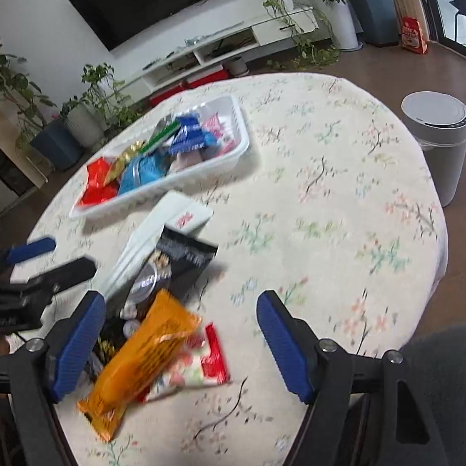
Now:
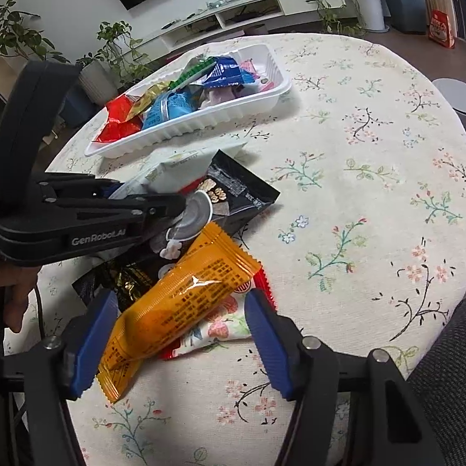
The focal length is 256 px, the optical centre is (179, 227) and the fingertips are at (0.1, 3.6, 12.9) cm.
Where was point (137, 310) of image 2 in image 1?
[114, 364]
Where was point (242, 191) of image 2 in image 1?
[183, 256]
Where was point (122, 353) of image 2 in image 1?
[107, 400]
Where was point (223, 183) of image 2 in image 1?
[167, 251]
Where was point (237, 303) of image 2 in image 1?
[192, 358]
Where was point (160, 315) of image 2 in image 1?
[131, 366]
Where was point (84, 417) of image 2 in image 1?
[79, 448]
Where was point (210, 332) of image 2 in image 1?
[171, 381]
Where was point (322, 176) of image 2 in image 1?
[272, 238]
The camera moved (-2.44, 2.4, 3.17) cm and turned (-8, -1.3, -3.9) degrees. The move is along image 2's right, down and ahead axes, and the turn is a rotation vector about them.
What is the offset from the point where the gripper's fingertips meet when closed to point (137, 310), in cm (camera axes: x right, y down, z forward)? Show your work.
Same point in image 1: (114, 364)
Lens distortion: too large to triangulate
Depth ≈ 13.1 cm
Right of the camera ≈ -2.3 cm
Down from the camera ≈ 4.5 cm
From the fingertips = (right, down, depth) - fingertips = (-2.3, 4.5, 13.1) - (0.1, 3.6, 12.9) = (-2.4, 0.9, 0.2) cm
Between the fingers? maybe
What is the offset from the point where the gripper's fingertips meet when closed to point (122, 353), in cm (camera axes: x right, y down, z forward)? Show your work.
Same point in image 1: (107, 400)
Lens distortion: too large to triangulate
Depth ≈ 12.6 cm
Right of the camera ≈ -3.1 cm
Down from the camera ≈ 6.9 cm
From the fingertips = (right, down, depth) - fingertips = (-3.1, 6.9, 12.6) - (0.1, 3.6, 12.9) = (-3.2, 3.3, -0.3) cm
Between the fingers? no
